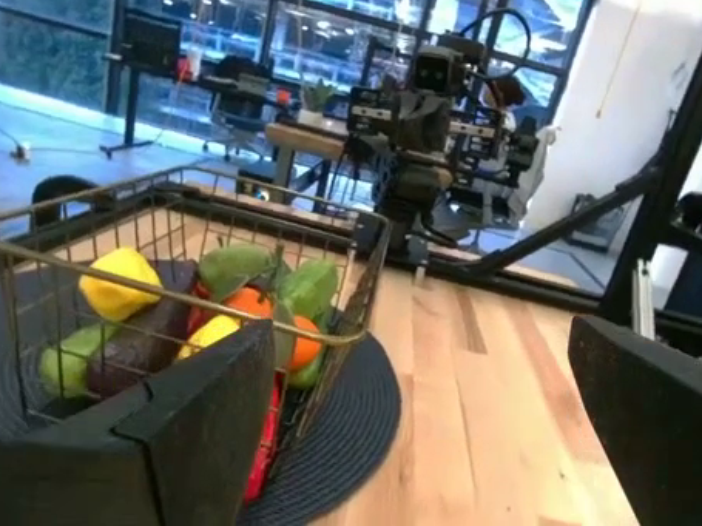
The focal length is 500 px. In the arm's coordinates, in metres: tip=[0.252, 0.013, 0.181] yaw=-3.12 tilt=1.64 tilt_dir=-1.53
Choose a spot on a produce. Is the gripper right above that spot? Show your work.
Produce: at (85, 340)
Spot straight below the gripper: below the image
Error right in the image ≈ -0.175 m
Error up in the image ≈ 0.201 m
Image right, in the arm's axes = (cos(yaw), sin(yaw)) = (cos(-3.12), sin(-3.12)) = (-1.000, -0.022)
Image up, in the arm's axes = (-sin(yaw), cos(yaw)) = (0.022, -1.000)
Move = error right × image right + error up × image up = -0.175 × (-1.000, -0.022) + 0.201 × (0.022, -1.000) = (0.179, -0.197) m
Target = tip + move = (0.252, 0.013) + (0.179, -0.197) = (0.431, -0.184) m
Length of the move = √(0.179² + (-0.197)²) = 0.266 m
Lined up (within 0.02 m)? 0.266 ≥ 0.02, so no
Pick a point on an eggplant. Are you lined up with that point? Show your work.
Eggplant: at (136, 354)
Spot straight below the gripper: below the image
Error right in the image ≈ -0.135 m
Error up in the image ≈ 0.189 m
Image right, in the arm's axes = (cos(yaw), sin(yaw)) = (cos(-3.12), sin(-3.12)) = (-1.000, -0.022)
Image up, in the arm's axes = (-sin(yaw), cos(yaw)) = (0.022, -1.000)
Move = error right × image right + error up × image up = -0.135 × (-1.000, -0.022) + 0.189 × (0.022, -1.000) = (0.139, -0.186) m
Target = tip + move = (0.252, 0.013) + (0.139, -0.186) = (0.391, -0.173) m
Length of the move = √(0.139² + (-0.186)²) = 0.232 m
Lined up (within 0.02 m)? 0.232 ≥ 0.02, so no
